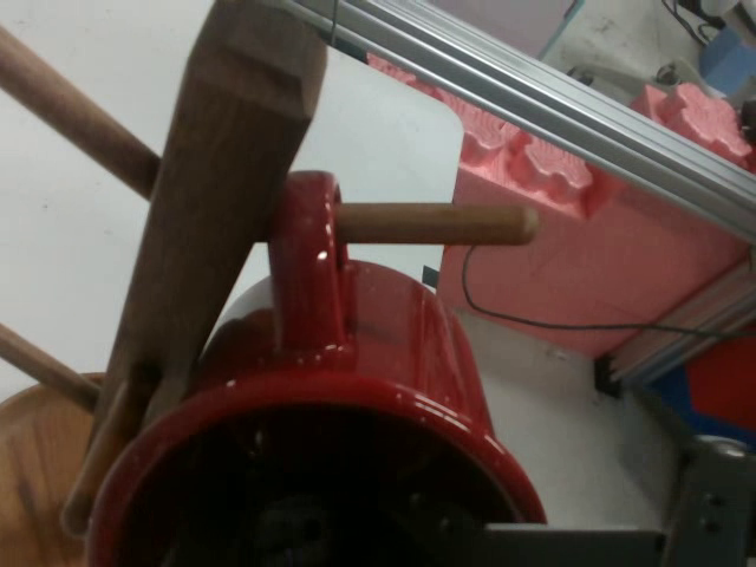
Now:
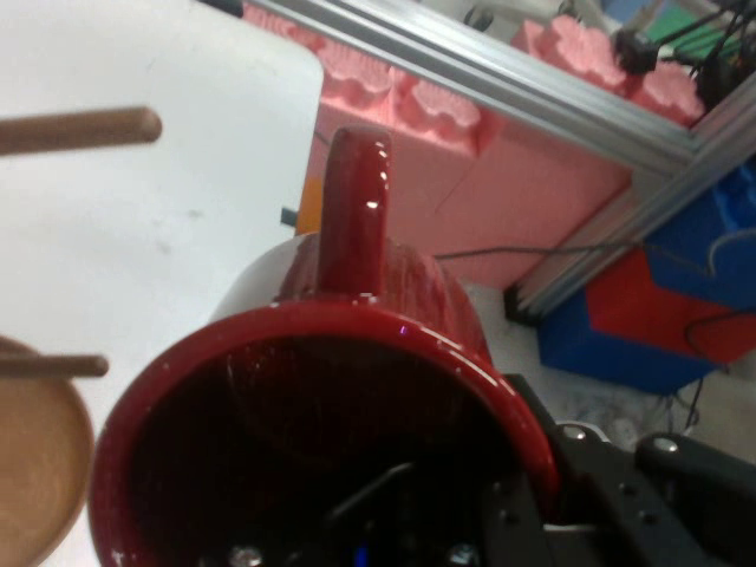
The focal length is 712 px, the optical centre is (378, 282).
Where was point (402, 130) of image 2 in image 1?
[511, 188]
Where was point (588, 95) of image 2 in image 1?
[713, 165]
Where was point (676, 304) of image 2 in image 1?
out of view
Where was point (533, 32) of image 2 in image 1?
[655, 98]
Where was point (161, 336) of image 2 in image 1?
hidden
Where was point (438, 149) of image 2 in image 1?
[547, 210]
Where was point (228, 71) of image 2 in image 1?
[373, 123]
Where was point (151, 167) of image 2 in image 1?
hidden
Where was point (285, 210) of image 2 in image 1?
[426, 269]
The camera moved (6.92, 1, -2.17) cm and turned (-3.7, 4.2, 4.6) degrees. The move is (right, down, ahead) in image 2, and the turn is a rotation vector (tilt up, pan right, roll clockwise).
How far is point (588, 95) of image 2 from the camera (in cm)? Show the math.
In image 1: (713, 165)
Lens distortion: small
Without the rotation = (713, 165) rotated by (3.7, -4.2, -4.6) degrees = (643, 97)
Disparity in x = 643 - 588 = 55 px
Pixels from centre = 643 - 378 = 265 px
Depth = (focal length × move right - pixels from centre × move ahead) / disparity = (712 × 6.92 - 265 × (-2.17)) / 55 = (4927.04 - (-575.05)) / 55 = 5502.09 / 55 = 100.0 cm
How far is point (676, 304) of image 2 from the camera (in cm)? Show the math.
In image 1: out of view, so can't triangulate
Depth by eye ≈ 120.5 cm
